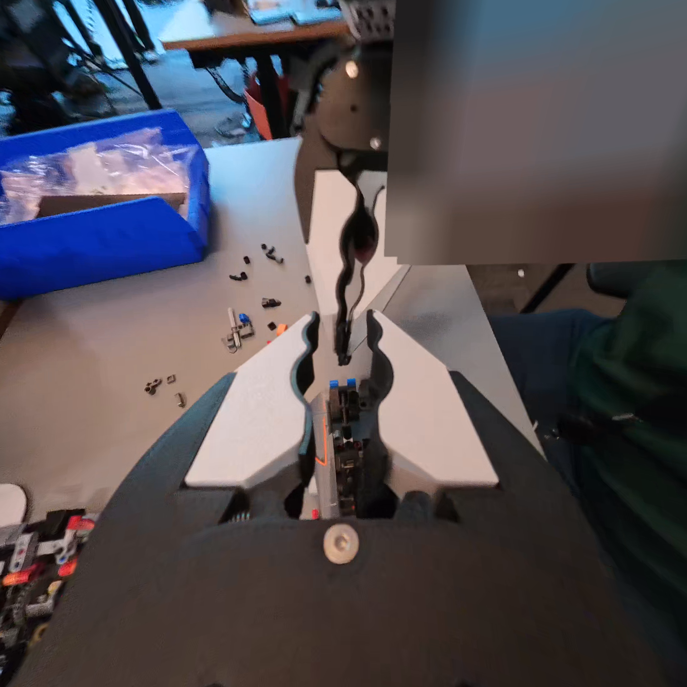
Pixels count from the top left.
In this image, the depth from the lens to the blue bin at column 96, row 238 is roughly 33 centimetres.
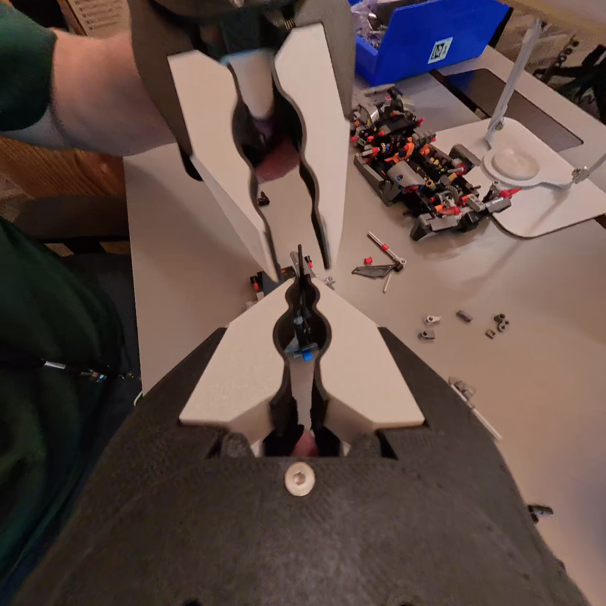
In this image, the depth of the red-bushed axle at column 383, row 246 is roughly 31 centimetres.
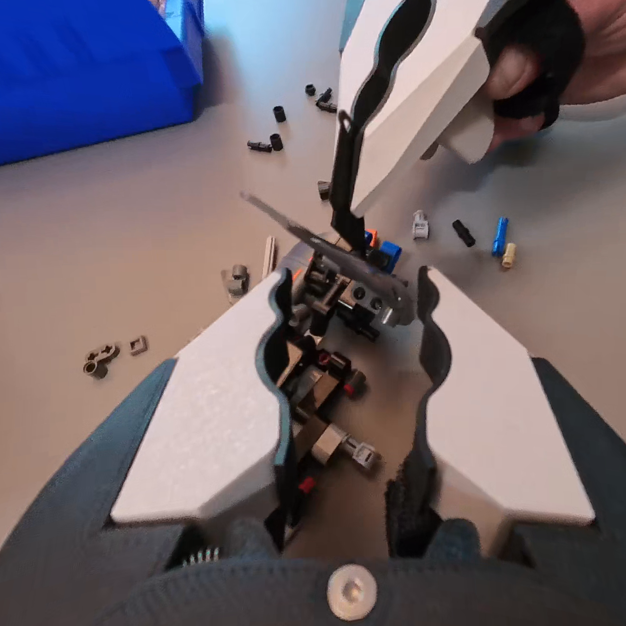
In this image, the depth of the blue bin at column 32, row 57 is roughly 25 centimetres.
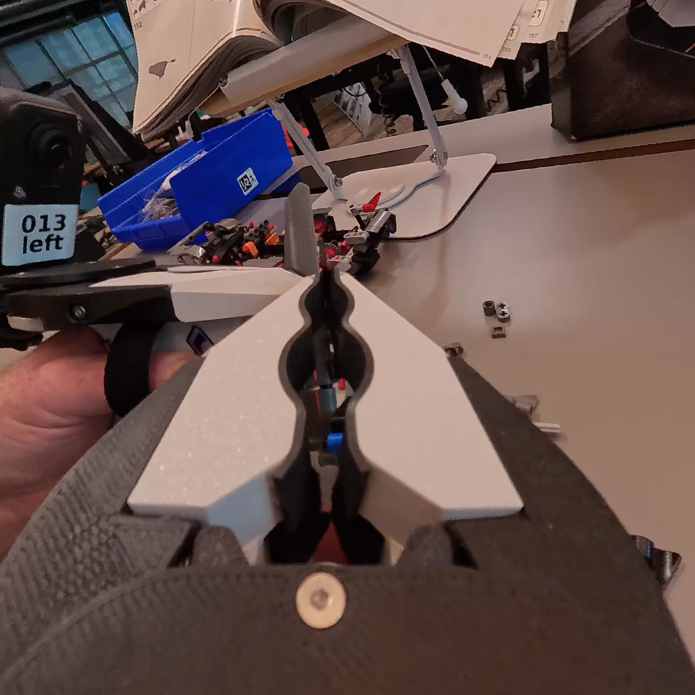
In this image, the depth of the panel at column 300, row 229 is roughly 17 centimetres.
